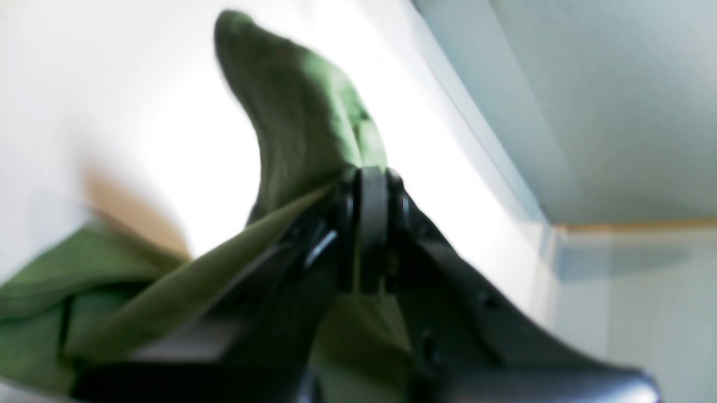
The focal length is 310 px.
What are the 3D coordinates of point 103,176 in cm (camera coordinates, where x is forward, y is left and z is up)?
(24.1, 20.8, 2.3)

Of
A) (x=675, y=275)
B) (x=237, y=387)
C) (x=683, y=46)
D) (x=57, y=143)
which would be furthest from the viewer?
(x=675, y=275)

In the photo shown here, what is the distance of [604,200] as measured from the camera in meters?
0.635

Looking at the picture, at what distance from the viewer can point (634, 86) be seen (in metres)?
0.459

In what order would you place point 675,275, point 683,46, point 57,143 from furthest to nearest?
1. point 675,275
2. point 683,46
3. point 57,143

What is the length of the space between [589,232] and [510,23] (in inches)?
20.97

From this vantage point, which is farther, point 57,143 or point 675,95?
point 675,95

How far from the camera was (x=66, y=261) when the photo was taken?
0.213 m

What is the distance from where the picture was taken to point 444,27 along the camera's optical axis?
516 mm

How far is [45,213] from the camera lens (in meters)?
0.218

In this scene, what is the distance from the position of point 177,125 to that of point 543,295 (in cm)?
73.1

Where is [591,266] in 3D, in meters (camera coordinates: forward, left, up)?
(0.701, -0.526, -0.144)

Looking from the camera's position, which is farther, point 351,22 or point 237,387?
point 351,22

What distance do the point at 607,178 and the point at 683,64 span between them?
0.234 metres

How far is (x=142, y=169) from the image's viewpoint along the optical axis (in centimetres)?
25.7

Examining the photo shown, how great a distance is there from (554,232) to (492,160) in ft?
0.964

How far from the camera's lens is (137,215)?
0.252 m

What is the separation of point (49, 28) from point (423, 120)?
1.400 ft

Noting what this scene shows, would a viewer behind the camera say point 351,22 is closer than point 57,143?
No

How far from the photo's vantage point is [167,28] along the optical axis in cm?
27.8

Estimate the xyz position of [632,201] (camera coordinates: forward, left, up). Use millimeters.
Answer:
(612, -545, 7)

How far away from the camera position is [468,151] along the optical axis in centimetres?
55.6

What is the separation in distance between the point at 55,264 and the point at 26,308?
0.031 metres
